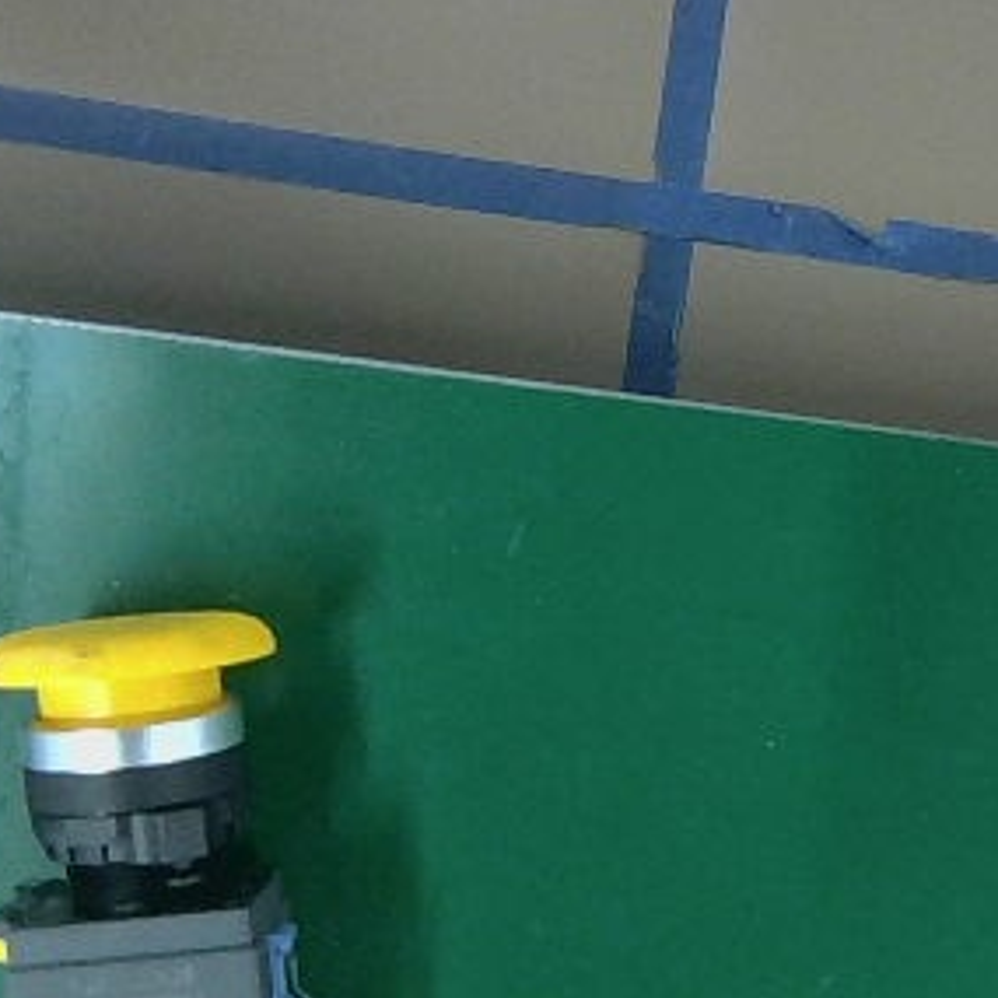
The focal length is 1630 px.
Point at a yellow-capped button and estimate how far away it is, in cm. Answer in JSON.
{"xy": [120, 670], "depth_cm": 22.3}
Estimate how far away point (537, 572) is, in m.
0.249
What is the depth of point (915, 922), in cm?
25.7
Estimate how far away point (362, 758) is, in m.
0.248
